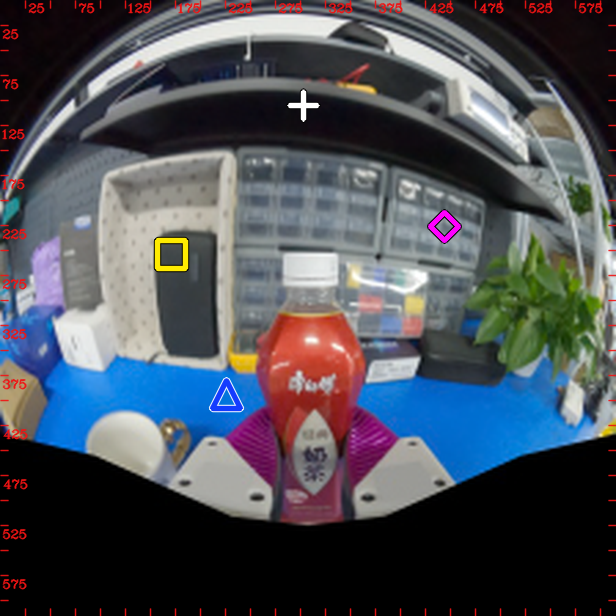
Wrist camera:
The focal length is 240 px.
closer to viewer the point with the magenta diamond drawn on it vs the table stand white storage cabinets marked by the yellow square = The table stand white storage cabinets marked by the yellow square
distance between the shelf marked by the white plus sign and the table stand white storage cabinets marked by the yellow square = 30.2 centimetres
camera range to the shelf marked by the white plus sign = 26.4 centimetres
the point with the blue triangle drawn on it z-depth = 33.6 centimetres
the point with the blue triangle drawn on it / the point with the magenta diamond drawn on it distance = 53.6 centimetres
